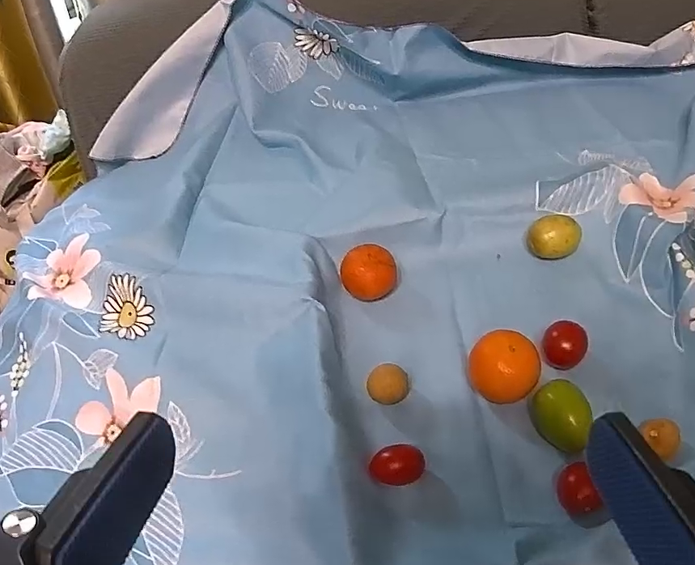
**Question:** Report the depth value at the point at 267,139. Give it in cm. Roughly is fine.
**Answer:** 55

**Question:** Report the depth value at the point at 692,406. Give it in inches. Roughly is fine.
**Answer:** 10

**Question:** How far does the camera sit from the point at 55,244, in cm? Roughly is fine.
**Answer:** 48

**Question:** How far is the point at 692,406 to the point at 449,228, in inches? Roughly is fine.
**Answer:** 9

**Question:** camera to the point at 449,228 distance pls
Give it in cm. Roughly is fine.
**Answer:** 40

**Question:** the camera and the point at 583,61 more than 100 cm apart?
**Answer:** No

